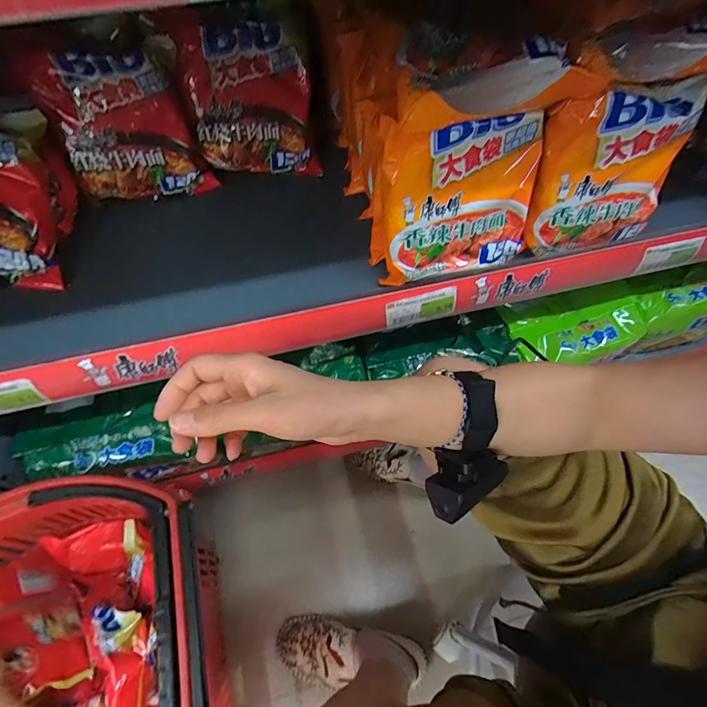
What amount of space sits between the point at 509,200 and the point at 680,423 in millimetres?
225

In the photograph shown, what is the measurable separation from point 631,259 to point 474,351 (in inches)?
8.30

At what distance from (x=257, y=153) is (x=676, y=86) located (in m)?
0.419

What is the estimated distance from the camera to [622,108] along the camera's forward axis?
328 mm

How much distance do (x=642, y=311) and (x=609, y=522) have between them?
1.217 feet

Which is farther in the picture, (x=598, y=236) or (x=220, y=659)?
(x=220, y=659)

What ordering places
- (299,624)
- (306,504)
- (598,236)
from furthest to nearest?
(306,504) > (299,624) > (598,236)

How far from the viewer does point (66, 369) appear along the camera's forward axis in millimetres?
367

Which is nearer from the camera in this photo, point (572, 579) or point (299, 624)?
point (572, 579)

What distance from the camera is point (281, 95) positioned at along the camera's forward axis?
1.425 ft

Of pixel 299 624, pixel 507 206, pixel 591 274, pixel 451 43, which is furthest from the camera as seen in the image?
pixel 299 624

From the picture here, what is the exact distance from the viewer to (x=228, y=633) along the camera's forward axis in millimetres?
645

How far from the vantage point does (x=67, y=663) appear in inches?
10.13

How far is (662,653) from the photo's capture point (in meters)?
0.313

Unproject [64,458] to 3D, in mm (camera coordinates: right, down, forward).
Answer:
(-361, 131, 480)

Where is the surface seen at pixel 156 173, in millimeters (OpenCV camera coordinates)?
(-223, -205, 438)

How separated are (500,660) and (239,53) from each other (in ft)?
2.625

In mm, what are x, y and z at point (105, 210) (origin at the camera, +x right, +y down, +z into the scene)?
(-334, -193, 519)

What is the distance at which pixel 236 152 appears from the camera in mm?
454

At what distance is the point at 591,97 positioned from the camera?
0.318 metres

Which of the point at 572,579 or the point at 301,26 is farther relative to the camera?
the point at 301,26

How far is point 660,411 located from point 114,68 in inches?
21.91

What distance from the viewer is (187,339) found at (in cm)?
38.1
